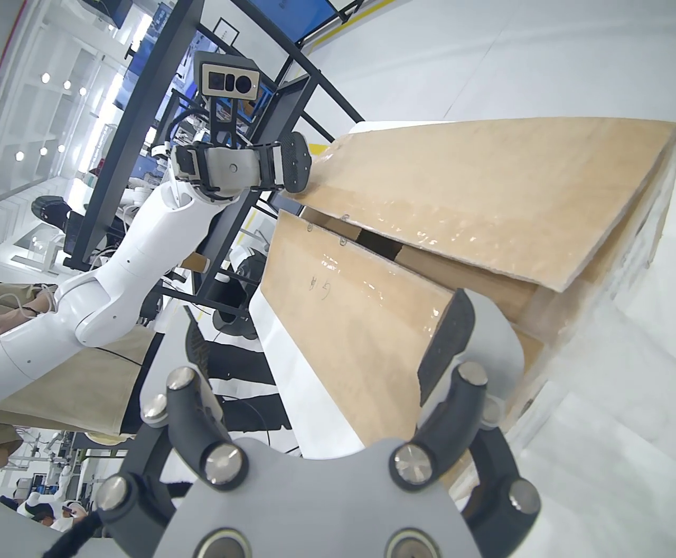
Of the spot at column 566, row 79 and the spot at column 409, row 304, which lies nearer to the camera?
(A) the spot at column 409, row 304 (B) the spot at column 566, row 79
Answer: A
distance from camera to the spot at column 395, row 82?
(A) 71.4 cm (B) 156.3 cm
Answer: B
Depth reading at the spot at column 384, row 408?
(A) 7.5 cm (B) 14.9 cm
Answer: B
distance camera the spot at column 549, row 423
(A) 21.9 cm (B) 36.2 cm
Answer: A
